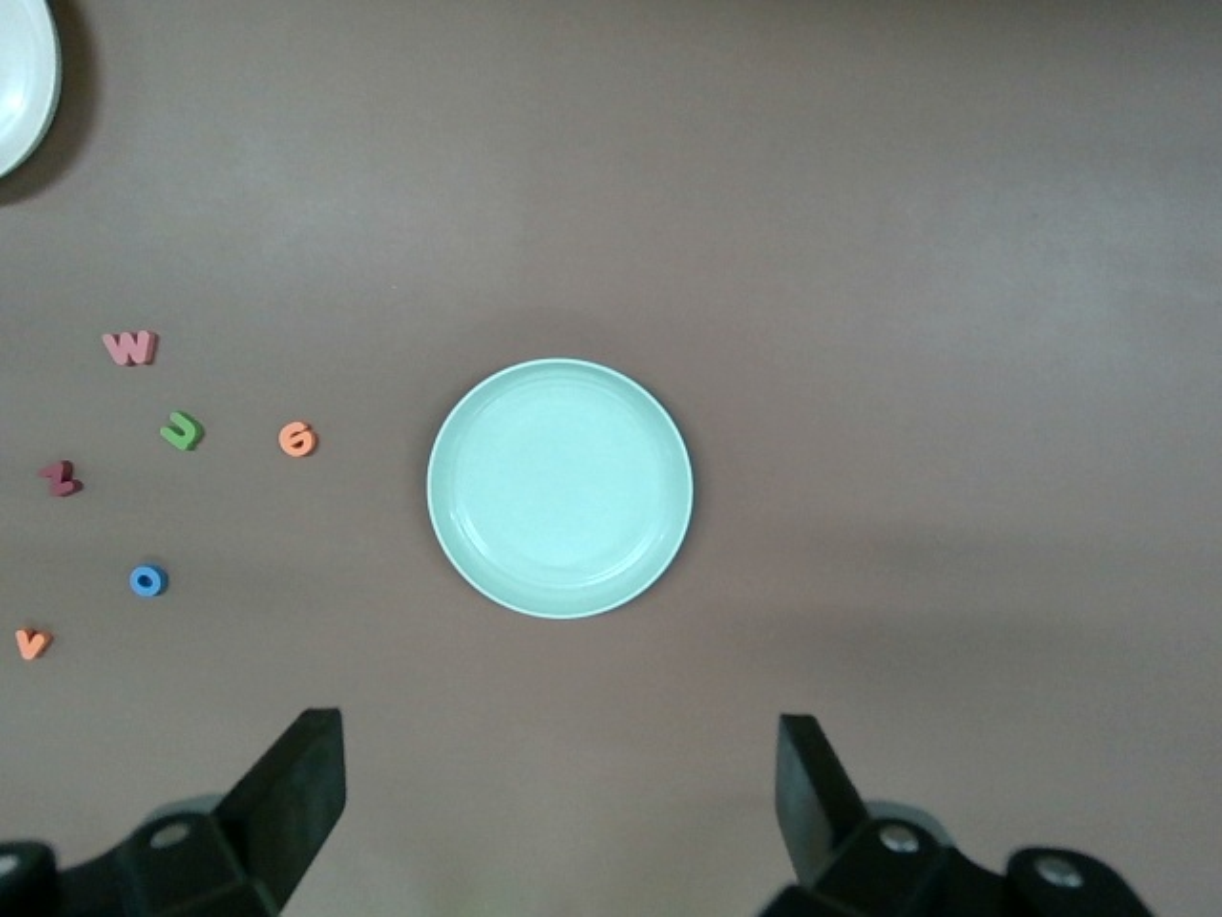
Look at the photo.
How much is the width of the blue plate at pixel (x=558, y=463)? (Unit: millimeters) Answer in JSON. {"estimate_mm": 198}
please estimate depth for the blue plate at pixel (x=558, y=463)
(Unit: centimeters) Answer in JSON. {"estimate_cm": 56.9}
